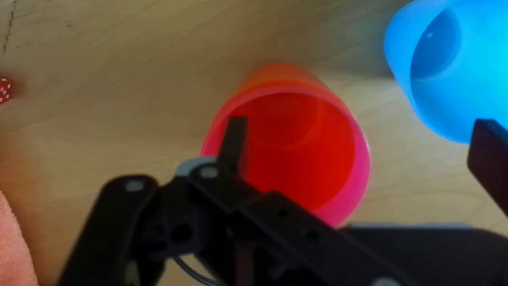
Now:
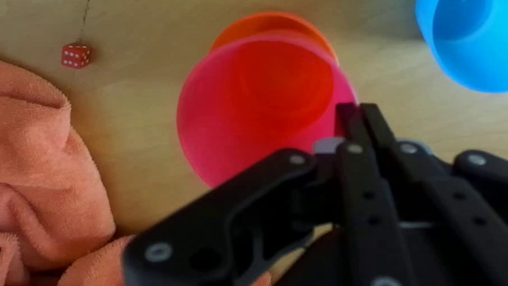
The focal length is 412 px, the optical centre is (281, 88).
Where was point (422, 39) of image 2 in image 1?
[391, 78]
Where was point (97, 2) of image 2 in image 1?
[21, 28]
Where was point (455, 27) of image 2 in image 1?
[423, 65]
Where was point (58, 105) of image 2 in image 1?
out of view
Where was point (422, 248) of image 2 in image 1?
on the gripper
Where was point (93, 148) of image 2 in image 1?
[13, 196]
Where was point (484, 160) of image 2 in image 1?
on the gripper
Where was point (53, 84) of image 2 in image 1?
out of view
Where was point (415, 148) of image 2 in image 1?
on the gripper
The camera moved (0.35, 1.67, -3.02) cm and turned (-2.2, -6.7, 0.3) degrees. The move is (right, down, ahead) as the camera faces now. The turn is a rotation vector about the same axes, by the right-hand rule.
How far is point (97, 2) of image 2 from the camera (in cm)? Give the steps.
In image 1: (21, 28)
Lens distortion: small
Corrected for the turn = (21, 28) rotated by (2.2, 6.7, -0.3) degrees = (82, 17)
Disparity in x = 82 - 97 = -15 px
Pixels from centre = 82 - 281 = -199 px
Depth = (focal length * move right - pixels from centre * move ahead) / disparity = (412 * 0.35 - (-199) * (-3.02)) / (-15) = (144.2 - 600.98) / (-15) = -456.78 / (-15) = 30.5 cm
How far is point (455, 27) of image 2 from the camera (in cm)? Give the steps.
In image 1: (423, 65)
Lens distortion: small
Corrected for the turn = (423, 65) rotated by (2.2, 6.7, -0.3) degrees = (480, 47)
Disparity in x = 480 - 455 = 25 px
Pixels from centre = 480 - 281 = 199 px
Depth = (focal length * move right - pixels from centre * move ahead) / disparity = (412 * 0.35 - 199 * (-3.02)) / 25 = (144.2 - (-600.98)) / 25 = 745.18 / 25 = 29.8 cm
